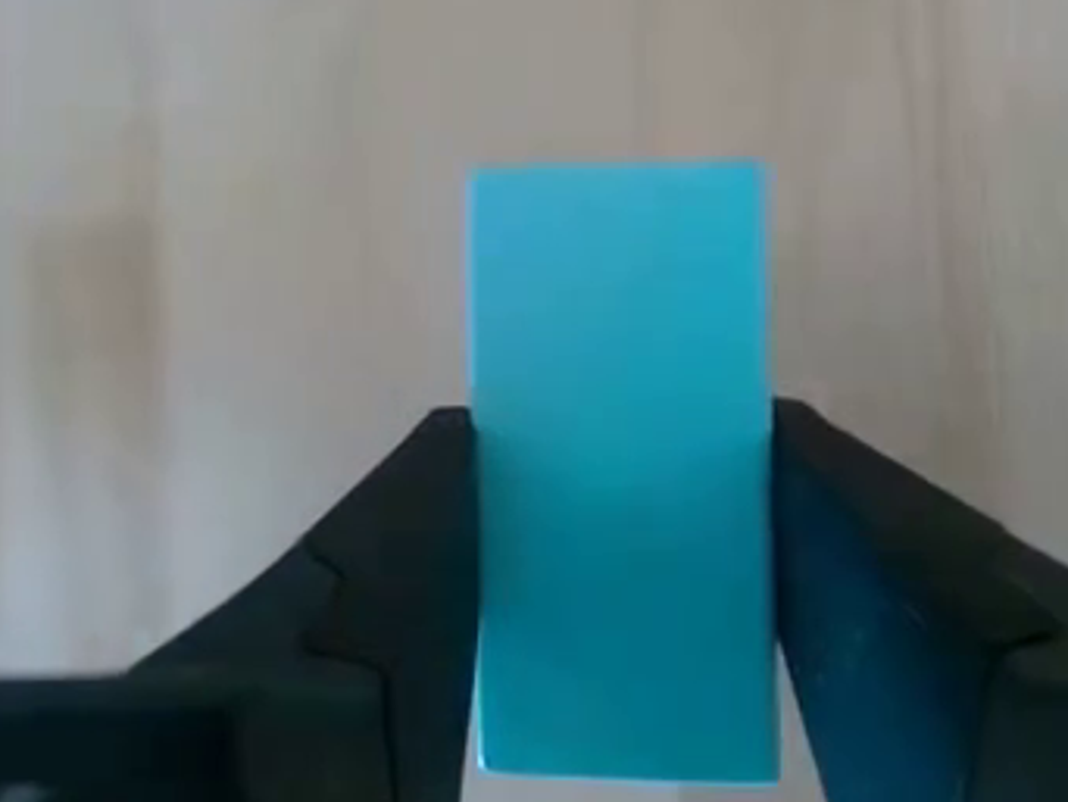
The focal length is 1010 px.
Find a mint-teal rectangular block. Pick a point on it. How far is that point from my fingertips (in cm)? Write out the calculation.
Where the fingertips would meet: pixel (617, 459), depth: about 10.9 cm
Mint-teal rectangular block: pixel (613, 298), depth: about 10.1 cm
Ahead = object depth - fingertip depth = 10.1 - 10.9 = -0.8 cm
Right of the fingertips: about -0.1 cm
Down from the fingertips: about -1.7 cm
Straight-line distance = sqrt(ahead^2 + right^2 + down^2) = sqrt((-0.8)^2 + (-0.1)^2 + (-1.7)^2) = 1.9 cm
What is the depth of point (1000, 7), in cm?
13.4
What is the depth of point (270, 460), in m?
0.175
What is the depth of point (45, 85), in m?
0.199
